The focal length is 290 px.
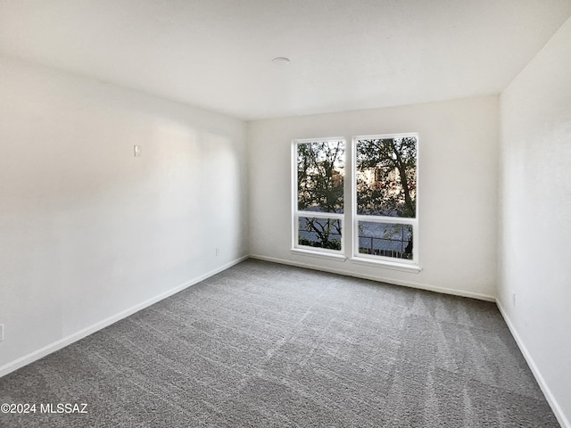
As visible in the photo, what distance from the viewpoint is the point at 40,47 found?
2023 millimetres

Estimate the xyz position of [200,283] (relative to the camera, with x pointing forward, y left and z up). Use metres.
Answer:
(4.00, 1.19, -0.97)

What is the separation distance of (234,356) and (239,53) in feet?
7.86

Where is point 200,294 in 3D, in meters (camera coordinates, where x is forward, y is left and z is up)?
(3.60, 1.07, -1.02)

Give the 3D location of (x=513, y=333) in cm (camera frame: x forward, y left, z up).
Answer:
(263, -209, -110)

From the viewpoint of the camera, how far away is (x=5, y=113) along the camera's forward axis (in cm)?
212

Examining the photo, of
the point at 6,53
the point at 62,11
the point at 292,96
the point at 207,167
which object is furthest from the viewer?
the point at 207,167

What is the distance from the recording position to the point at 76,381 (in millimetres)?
2076

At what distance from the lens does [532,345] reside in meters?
2.19

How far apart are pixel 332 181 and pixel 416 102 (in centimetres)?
154

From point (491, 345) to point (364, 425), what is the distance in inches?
61.0

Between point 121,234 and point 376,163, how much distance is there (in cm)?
332

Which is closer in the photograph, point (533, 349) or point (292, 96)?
point (533, 349)

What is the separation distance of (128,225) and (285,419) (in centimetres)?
242

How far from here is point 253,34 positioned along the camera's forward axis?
186 cm

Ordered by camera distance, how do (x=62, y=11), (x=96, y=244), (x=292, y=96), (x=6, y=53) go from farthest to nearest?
(x=292, y=96), (x=96, y=244), (x=6, y=53), (x=62, y=11)

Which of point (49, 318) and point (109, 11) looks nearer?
point (109, 11)

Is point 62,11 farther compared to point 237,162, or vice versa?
point 237,162

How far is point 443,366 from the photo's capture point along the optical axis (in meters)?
2.23

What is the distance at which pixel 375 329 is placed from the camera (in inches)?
110

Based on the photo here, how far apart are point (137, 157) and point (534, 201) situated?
3668 mm

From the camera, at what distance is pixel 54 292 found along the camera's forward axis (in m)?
2.46

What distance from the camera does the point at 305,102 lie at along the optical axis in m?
3.65
